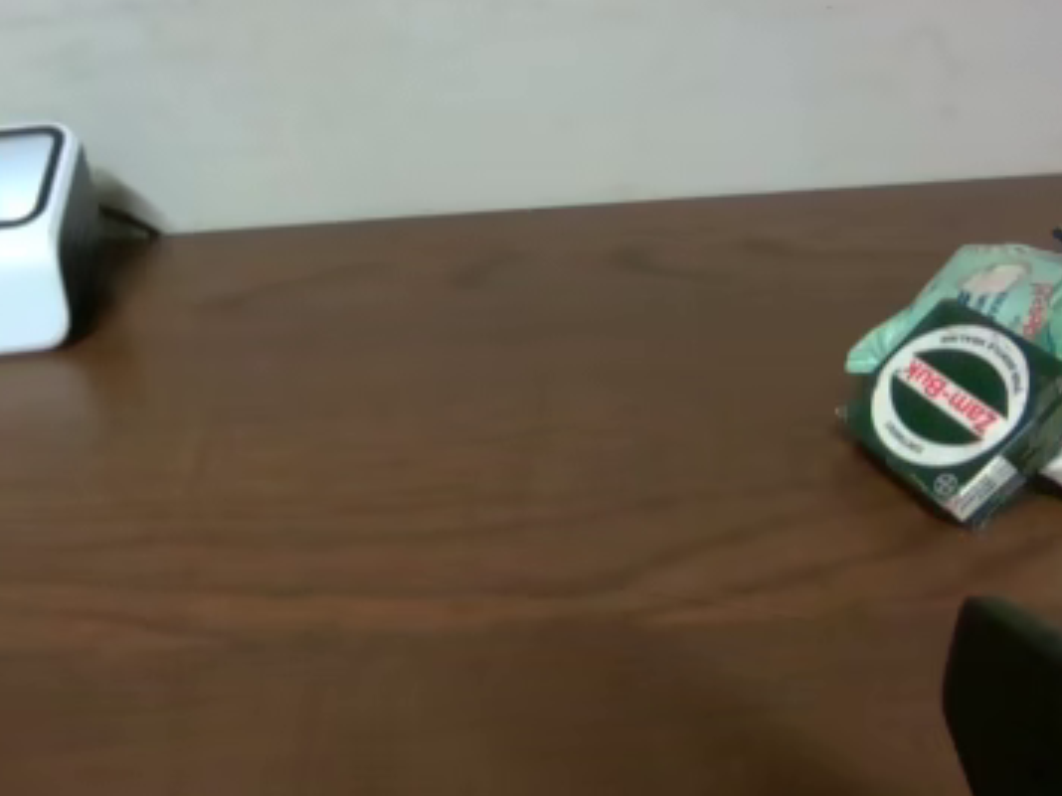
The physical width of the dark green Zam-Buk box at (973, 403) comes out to 6 centimetres.
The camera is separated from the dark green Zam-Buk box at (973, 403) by 34 centimetres.
